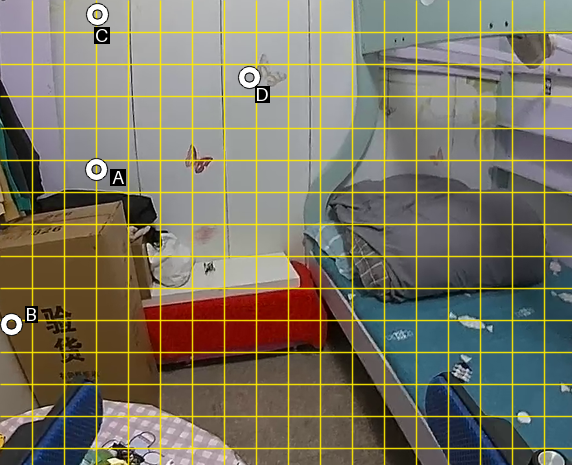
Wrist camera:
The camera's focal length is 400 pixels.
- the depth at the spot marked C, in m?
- 1.45 m
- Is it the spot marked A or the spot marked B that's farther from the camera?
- the spot marked A
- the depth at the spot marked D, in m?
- 1.71 m
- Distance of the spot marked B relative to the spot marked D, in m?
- 1.40 m
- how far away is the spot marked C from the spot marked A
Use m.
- 0.73 m
